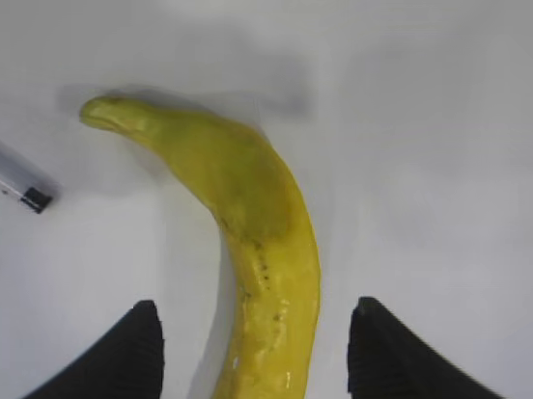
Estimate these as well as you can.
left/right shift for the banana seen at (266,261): 0.005 m right
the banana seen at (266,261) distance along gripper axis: 0.046 m
